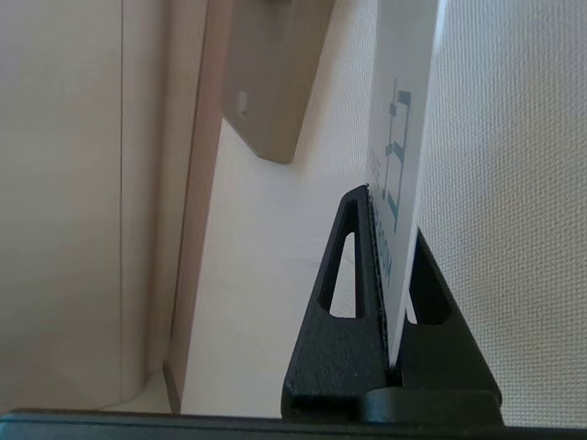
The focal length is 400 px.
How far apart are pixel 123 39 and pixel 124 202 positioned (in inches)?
9.58

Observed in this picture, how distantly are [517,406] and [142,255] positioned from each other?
70.6cm

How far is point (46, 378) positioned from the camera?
77.6cm

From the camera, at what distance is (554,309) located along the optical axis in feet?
0.301

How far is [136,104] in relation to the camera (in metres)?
0.570

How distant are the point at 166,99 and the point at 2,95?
0.632 ft

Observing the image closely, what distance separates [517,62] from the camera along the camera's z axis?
0.311ft

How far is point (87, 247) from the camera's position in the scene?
66.0 centimetres

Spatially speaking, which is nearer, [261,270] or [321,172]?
[321,172]

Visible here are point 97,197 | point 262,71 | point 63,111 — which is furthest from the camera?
point 97,197

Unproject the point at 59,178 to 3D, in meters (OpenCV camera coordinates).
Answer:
(-0.326, -0.059, 0.581)

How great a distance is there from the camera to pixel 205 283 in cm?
36.3

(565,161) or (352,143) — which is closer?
(565,161)

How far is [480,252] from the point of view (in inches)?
4.32

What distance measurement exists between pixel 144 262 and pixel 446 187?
27.77 inches

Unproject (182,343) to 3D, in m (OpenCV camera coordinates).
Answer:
(-0.220, 0.247, 0.807)

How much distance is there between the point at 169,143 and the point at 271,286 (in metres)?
0.485

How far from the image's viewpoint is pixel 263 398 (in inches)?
10.52

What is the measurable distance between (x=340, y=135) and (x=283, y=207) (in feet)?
0.213

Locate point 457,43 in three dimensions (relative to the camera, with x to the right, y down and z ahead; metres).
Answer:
(0.048, -0.052, 0.110)

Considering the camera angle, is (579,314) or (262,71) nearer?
(579,314)

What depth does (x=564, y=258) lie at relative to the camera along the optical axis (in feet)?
0.291

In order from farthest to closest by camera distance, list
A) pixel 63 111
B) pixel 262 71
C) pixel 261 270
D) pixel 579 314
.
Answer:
1. pixel 63 111
2. pixel 261 270
3. pixel 262 71
4. pixel 579 314
